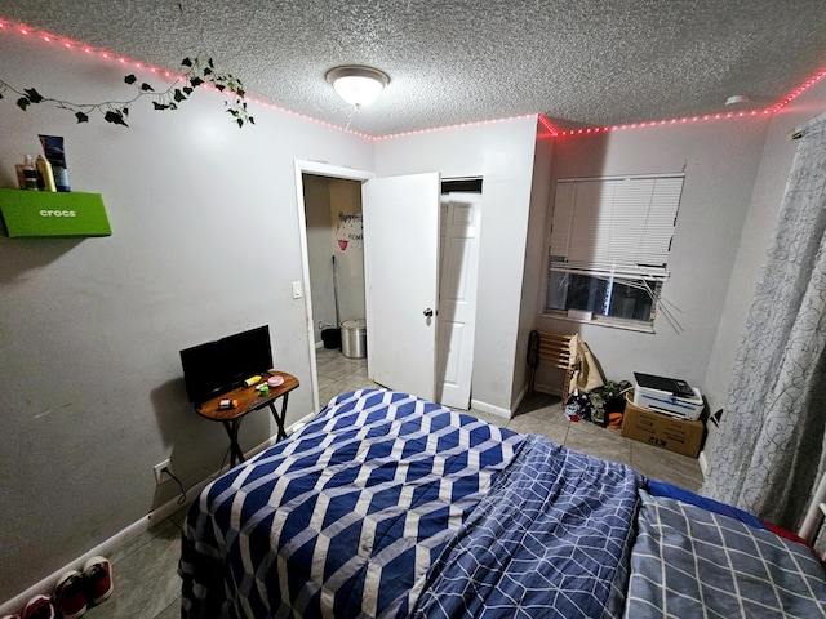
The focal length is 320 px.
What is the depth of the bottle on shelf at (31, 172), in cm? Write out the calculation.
Edges: (28, 155), (33, 190)
Physical span across the line of sight ≈ 13.0 cm
Span in the image = sqrt((33 - 28)^2 + (190 - 155)^2) = 35 px
Depth = focal length * physical span / span in the image = 320 * 13.0 / 35 = 118.9 cm
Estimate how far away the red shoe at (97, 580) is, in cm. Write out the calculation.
Edges: (93, 556), (104, 601)
Physical span across the line of sight ≈ 20.3 cm
Span in the image = sqrt((104 - 93)^2 + (601 - 556)^2) = 46 px
Depth = focal length * physical span / span in the image = 320 * 20.3 / 46 = 141.2 cm
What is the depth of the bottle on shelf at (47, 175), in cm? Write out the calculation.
Edges: (40, 154), (52, 192)
Physical span across the line of sight ≈ 15.1 cm
Span in the image = sqrt((52 - 40)^2 + (192 - 154)^2) = 40 px
Depth = focal length * physical span / span in the image = 320 * 15.1 / 40 = 120.8 cm
